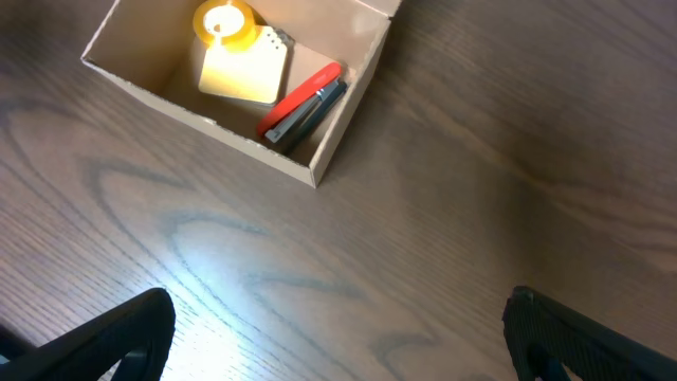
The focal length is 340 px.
whats the distance gripper tips -> the yellow tape roll
323 mm
